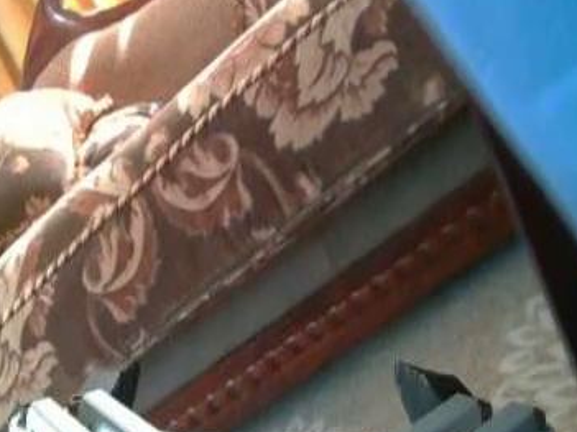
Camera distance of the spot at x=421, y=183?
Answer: 839 millimeters
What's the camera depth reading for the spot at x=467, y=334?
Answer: 875 millimeters
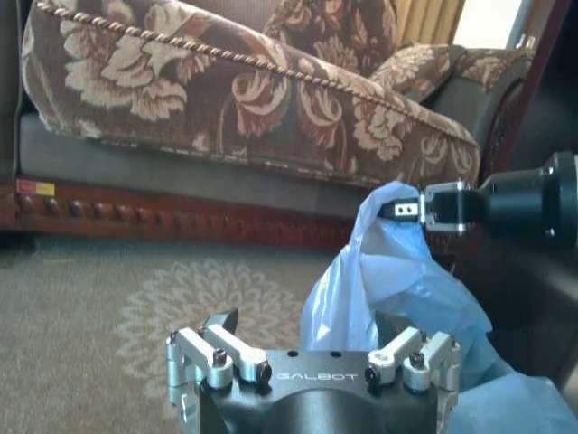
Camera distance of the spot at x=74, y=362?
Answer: 491 millimeters
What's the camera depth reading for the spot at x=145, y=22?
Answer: 523 millimeters
